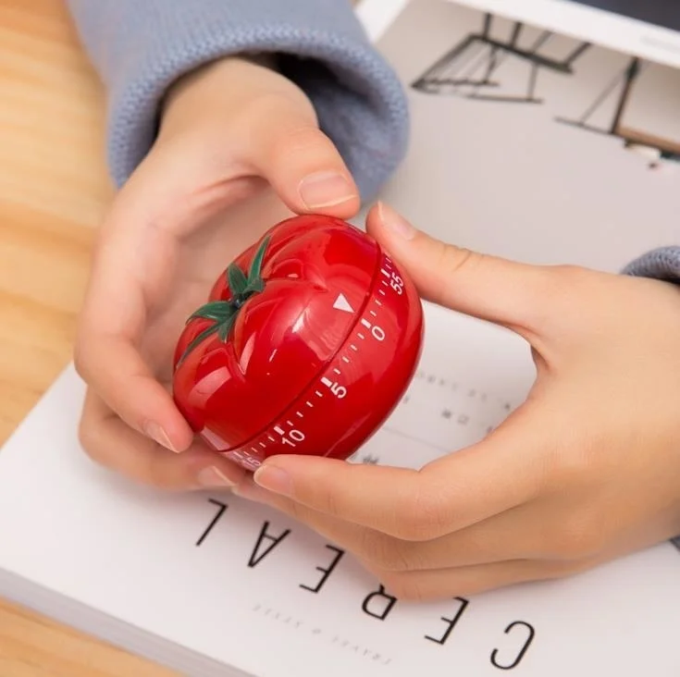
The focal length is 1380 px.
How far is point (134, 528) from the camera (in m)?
0.371
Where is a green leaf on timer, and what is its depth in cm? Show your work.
Pixel: (231, 305)
Endpoints: (179, 365), (268, 237)
Span in pixels = sqrt((268 - 179)^2 + (365 - 237)^2) = 156 px
Actual span ≈ 3.7 cm
Depth = focal length * actual span / span in pixels = 1380 * 3.7 / 156 = 32.7 cm
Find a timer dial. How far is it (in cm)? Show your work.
Pixel: (299, 344)
Endpoints: (204, 438), (389, 257)
Span in pixels = sqrt((389 - 204)^2 + (438 - 257)^2) = 259 px
Actual span ≈ 6.0 cm
Depth = focal length * actual span / span in pixels = 1380 * 6.0 / 259 = 32.0 cm
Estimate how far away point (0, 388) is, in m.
0.402
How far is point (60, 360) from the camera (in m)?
0.411
